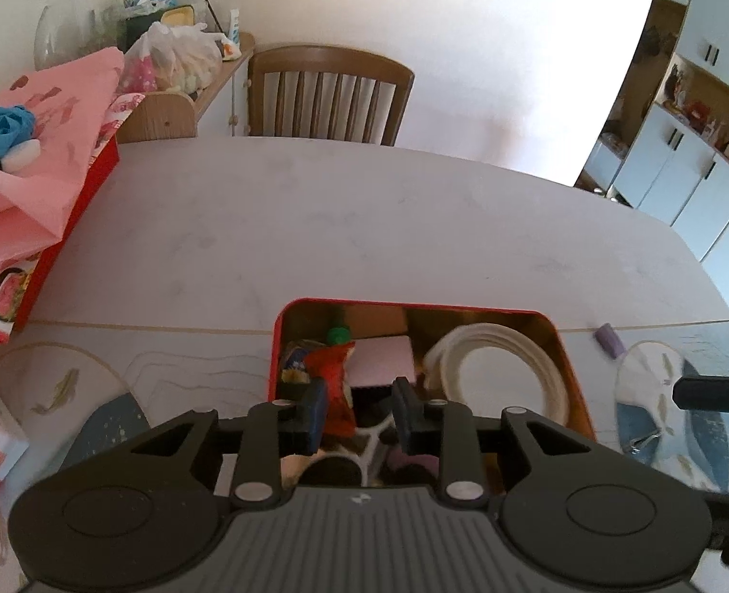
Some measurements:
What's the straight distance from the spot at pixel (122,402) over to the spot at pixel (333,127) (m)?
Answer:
Roughly 0.978 m.
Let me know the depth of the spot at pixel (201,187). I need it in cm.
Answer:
Roughly 35.1 cm.
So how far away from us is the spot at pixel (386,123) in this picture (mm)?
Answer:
Roughly 964 mm.
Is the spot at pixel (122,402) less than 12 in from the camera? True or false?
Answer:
True.
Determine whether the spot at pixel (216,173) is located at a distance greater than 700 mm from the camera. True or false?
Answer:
False.
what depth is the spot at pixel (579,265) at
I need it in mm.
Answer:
Roughly 385 mm.
